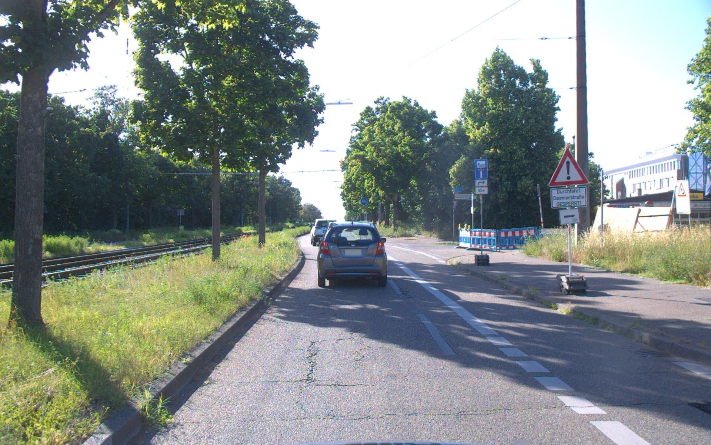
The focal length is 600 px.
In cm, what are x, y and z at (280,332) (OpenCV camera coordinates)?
(-112, 151, 834)

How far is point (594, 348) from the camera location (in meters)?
7.67

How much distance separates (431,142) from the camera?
50217 millimetres

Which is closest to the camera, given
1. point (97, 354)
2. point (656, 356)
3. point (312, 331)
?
point (97, 354)

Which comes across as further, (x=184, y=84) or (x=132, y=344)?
(x=184, y=84)

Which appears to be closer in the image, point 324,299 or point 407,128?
point 324,299

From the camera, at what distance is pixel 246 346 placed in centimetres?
739

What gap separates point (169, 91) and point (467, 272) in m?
10.2

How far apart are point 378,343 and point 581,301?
5.32 metres

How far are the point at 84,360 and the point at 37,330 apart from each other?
1768 millimetres

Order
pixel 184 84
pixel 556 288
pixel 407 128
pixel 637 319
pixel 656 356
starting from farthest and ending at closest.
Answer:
pixel 407 128
pixel 184 84
pixel 556 288
pixel 637 319
pixel 656 356

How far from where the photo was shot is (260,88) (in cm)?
1540

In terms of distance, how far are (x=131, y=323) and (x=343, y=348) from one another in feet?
8.20

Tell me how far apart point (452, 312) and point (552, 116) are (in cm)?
3543

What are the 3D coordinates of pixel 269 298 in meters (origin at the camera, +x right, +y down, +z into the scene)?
(-1.77, 1.45, 11.52)

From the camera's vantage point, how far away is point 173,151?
17.2 metres

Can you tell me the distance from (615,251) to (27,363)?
17406mm

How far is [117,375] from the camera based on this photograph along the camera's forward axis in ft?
16.3

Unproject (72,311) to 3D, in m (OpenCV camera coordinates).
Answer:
(-3.92, 1.19, 8.12)

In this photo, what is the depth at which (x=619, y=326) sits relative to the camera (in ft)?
29.5

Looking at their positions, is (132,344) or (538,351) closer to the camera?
(132,344)

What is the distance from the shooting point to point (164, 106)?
597 inches

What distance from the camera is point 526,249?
968 inches
